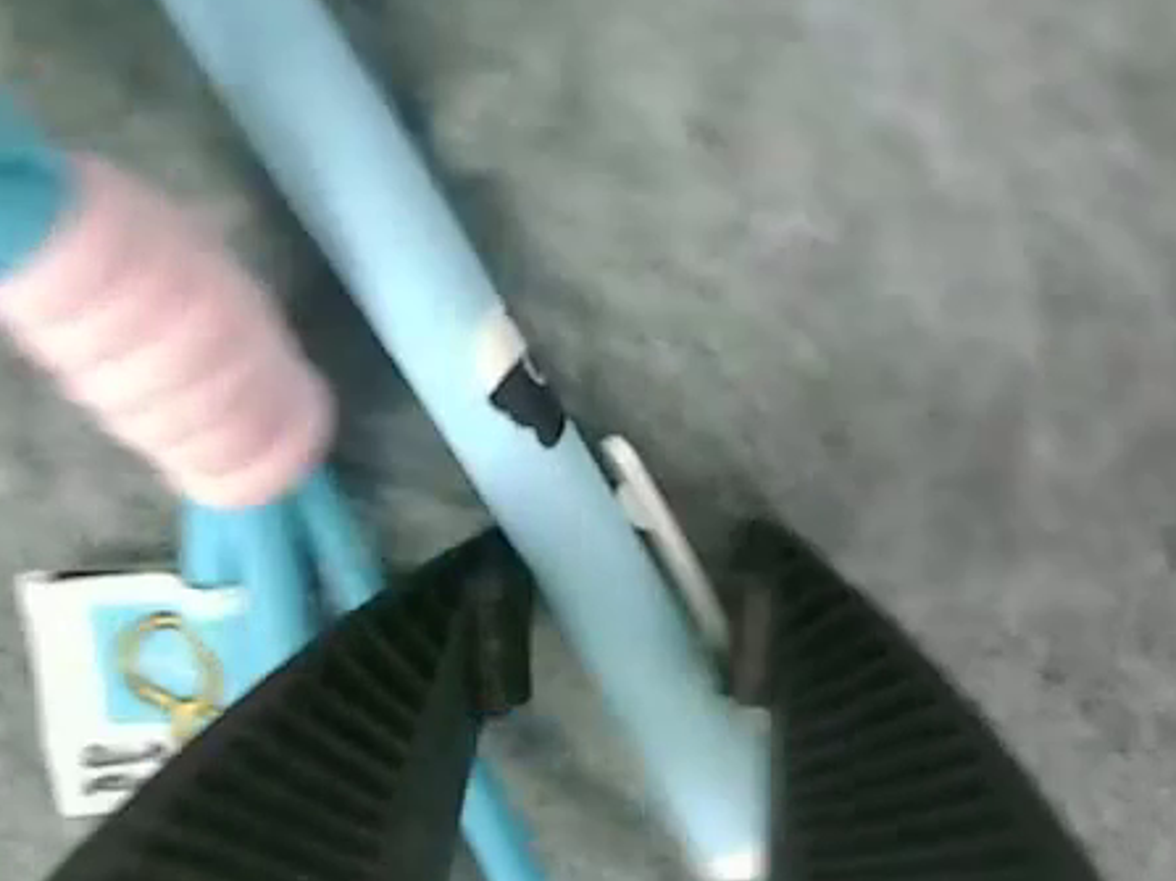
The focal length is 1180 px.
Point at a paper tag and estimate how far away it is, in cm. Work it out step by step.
Location: (138, 653)
Endpoints: (36, 698), (257, 661)
Apparent size = sqrt((257 - 36)^2 + (698 - 661)^2) = 224 px
Physical size ≈ 2.5 cm
Distance from the camera = focal length * physical size / apparent size = 1180 * 2.5 / 224 = 13.2 cm
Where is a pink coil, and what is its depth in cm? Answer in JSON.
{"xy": [132, 306], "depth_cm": 9.3}
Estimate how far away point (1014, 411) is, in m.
0.120
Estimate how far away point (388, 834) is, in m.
0.089
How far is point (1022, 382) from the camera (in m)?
0.119
